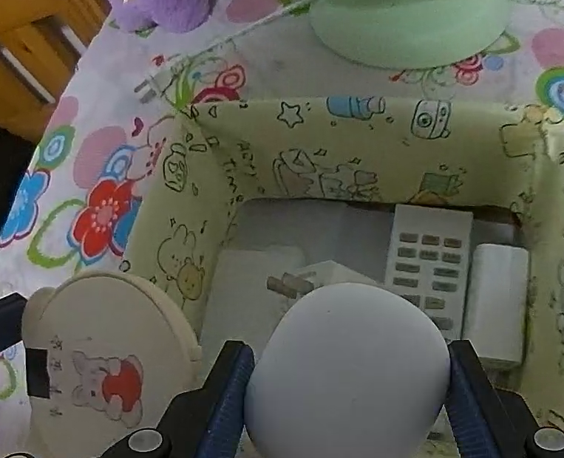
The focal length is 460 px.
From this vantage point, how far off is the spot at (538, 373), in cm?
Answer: about 15.8 centimeters
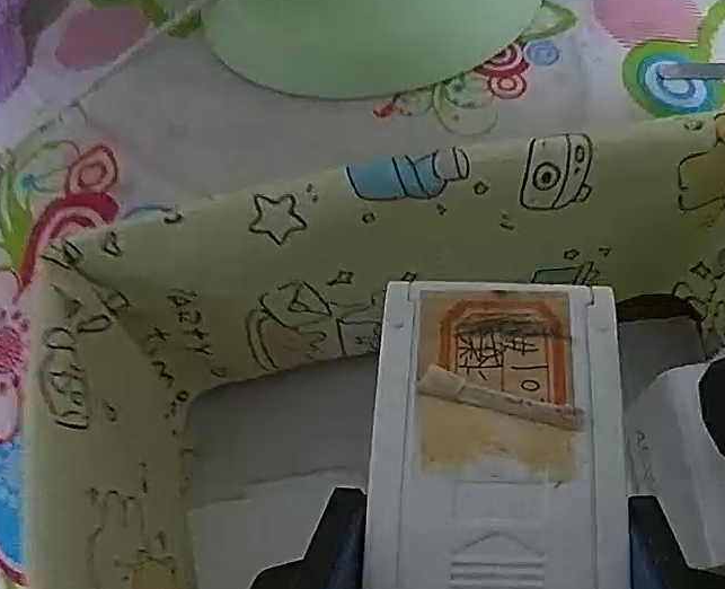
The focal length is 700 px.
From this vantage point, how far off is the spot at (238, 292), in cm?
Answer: about 17.7 centimeters
